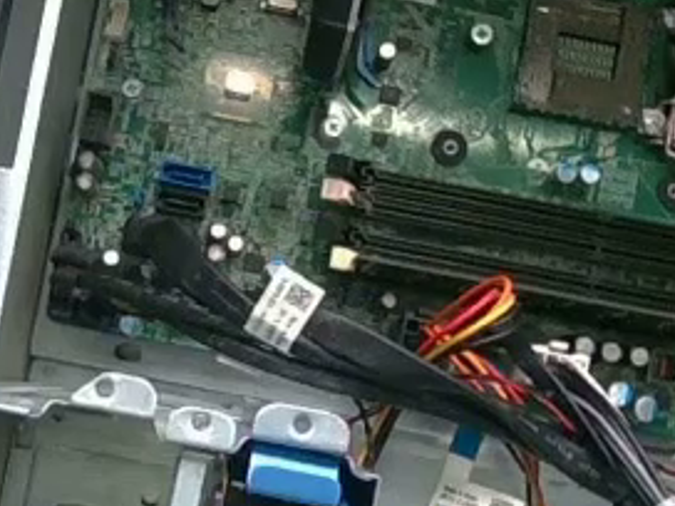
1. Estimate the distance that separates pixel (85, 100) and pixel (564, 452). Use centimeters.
~17.9 centimeters
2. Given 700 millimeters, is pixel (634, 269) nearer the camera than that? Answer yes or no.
yes
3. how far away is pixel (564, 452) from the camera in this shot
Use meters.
~0.266 meters
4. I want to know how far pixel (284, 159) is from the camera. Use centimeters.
~32.5 centimeters
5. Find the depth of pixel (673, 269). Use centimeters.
~32.8 centimeters
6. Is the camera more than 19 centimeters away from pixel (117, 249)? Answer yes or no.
yes
